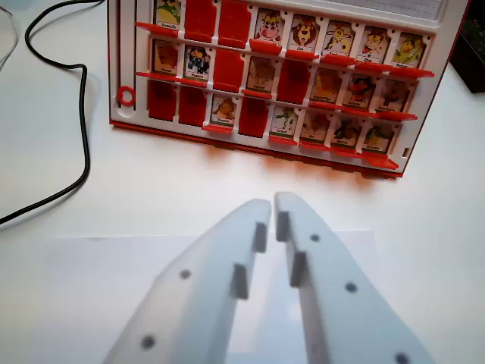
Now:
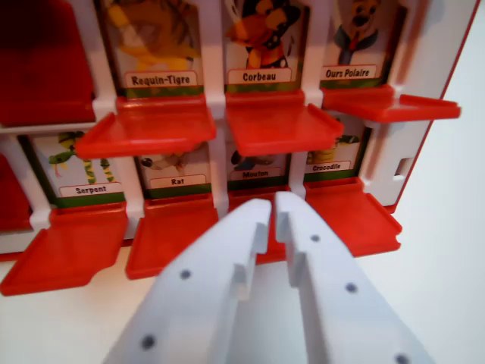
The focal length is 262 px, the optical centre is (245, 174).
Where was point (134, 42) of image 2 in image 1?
[319, 85]
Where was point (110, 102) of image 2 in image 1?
[307, 100]
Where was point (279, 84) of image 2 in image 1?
[360, 107]
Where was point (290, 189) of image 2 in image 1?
[355, 150]
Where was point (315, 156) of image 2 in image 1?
[368, 141]
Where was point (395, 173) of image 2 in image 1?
[402, 155]
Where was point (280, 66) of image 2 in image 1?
[362, 101]
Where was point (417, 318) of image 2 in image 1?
[405, 227]
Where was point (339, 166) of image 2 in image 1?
[378, 148]
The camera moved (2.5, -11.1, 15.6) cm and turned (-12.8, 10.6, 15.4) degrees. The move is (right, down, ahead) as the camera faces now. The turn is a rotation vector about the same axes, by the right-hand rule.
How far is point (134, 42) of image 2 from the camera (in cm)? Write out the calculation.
In image 1: (319, 85)
Lens distortion: small
Without the rotation = (319, 85) rotated by (12.8, -10.6, -15.4) degrees = (238, 5)
Parallax in x = 238 - 134 = 104 px
Pixels from centre = 238 - 245 = -7 px
Depth = (focal length * move right - pixels from centre * move ahead) / parallax = (262 * 2.5 - (-7) * 15.6) / 104 = (655 - (-109.2)) / 104 = 764.2 / 104 = 7.3 cm
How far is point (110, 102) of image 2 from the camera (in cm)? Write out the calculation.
In image 1: (307, 100)
Lens distortion: small
Without the rotation = (307, 100) rotated by (12.8, -10.6, -15.4) degrees = (230, 25)
Parallax in x = 230 - 110 = 120 px
Pixels from centre = 230 - 245 = -15 px
Depth = (focal length * move right - pixels from centre * move ahead) / parallax = (262 * 2.5 - (-15) * 15.6) / 120 = (655 - (-234)) / 120 = 889 / 120 = 7.4 cm
